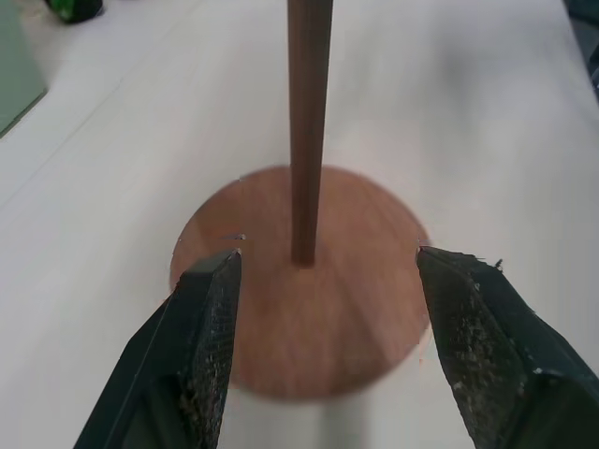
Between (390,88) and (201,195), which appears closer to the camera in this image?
(201,195)

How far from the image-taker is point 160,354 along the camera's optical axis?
62 millimetres

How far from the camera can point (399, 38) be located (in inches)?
14.50

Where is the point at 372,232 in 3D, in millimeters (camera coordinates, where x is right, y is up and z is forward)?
(43, -4, 215)

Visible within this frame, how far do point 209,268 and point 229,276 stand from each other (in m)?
0.010

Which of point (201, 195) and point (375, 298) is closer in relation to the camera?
point (375, 298)

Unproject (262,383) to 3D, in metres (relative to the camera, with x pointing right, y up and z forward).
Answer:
(-0.016, -0.070, 0.165)

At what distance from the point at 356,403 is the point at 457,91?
26.8 centimetres

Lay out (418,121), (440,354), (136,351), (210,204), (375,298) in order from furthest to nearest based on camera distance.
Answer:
(418,121)
(210,204)
(375,298)
(440,354)
(136,351)

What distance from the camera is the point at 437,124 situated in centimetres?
28.6

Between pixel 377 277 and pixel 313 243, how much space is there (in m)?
0.045

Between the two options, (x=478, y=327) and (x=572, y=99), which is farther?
(x=572, y=99)

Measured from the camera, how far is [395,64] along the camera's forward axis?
0.340m

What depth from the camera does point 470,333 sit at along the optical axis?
71 millimetres

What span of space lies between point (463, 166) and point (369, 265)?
0.376ft

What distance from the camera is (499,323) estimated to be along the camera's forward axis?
6.4 centimetres

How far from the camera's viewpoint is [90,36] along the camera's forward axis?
1.263 feet

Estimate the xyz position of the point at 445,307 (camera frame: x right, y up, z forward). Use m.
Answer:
(0.033, -0.019, 0.084)

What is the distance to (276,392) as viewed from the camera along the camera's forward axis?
162 mm

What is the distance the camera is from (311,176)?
0.134m

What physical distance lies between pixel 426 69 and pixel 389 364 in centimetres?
27.5

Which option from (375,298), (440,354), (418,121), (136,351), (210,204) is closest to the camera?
(136,351)
